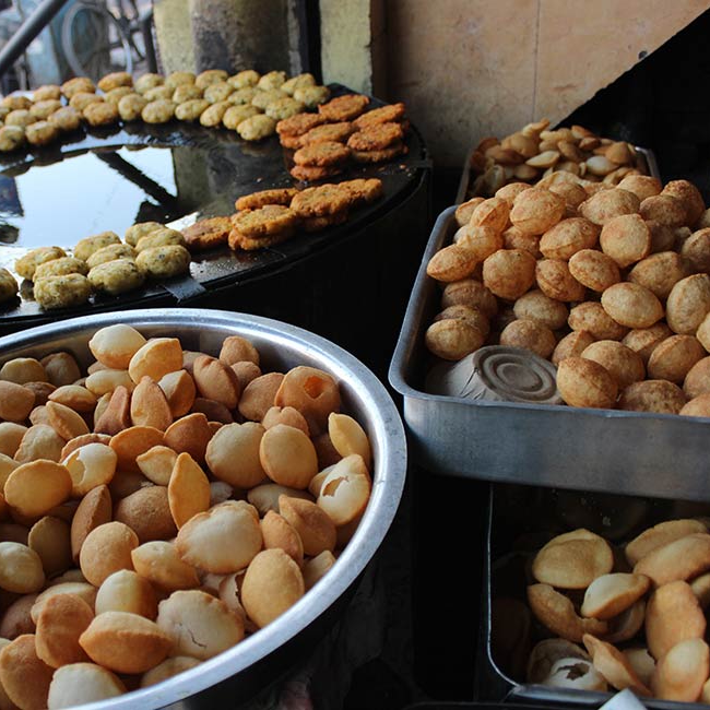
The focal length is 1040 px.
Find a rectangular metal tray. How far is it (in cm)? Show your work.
Location: (468, 172)
Opposite edges: (459, 182), (655, 161)
Span in the image = sqrt((655 - 459)^2 + (182 - 161)^2) = 197 px
Actual span: about 25.2 cm
Distance from the camera = focal length * actual span / span in the image = 1040 * 25.2 / 197 = 133.0 cm
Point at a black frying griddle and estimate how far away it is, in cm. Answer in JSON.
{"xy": [84, 206], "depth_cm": 137.8}
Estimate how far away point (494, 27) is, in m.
1.522
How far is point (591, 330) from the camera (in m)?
0.929
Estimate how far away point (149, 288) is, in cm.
109.4
